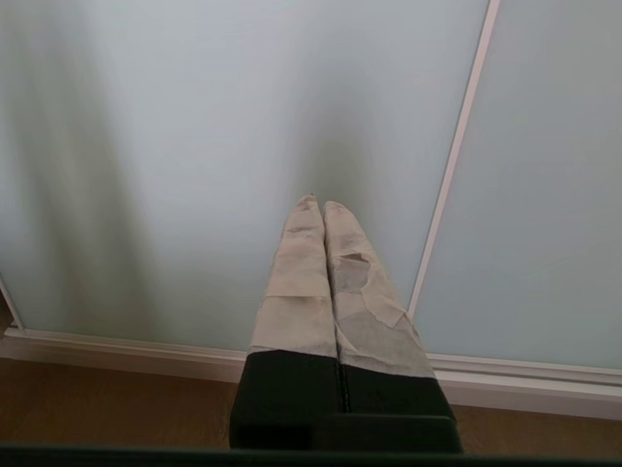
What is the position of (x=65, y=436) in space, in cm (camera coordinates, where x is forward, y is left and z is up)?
(79.3, 48.9, -40.5)

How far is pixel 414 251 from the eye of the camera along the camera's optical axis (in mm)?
725

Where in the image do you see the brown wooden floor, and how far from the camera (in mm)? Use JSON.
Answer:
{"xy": [59, 409], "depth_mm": 853}

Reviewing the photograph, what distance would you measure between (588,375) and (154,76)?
983mm

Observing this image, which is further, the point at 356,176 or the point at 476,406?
the point at 476,406

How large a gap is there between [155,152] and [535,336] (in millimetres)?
770

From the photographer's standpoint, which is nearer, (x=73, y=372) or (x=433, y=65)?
(x=433, y=65)

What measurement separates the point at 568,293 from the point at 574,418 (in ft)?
1.16

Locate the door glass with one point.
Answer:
(156,162)

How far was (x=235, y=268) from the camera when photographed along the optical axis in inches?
30.07

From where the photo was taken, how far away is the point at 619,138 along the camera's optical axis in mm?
597

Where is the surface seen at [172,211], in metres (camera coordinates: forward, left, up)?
(0.696, 0.235, 0.037)

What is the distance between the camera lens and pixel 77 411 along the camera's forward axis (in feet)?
2.79

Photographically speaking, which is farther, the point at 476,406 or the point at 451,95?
the point at 476,406

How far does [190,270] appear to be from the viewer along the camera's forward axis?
0.77 meters

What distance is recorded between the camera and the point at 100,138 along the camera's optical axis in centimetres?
62.3

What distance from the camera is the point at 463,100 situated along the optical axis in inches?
22.56

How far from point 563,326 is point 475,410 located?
0.27 meters

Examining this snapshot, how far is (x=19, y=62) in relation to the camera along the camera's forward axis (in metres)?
0.56

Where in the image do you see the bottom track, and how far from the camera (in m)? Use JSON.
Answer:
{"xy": [124, 355], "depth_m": 0.906}
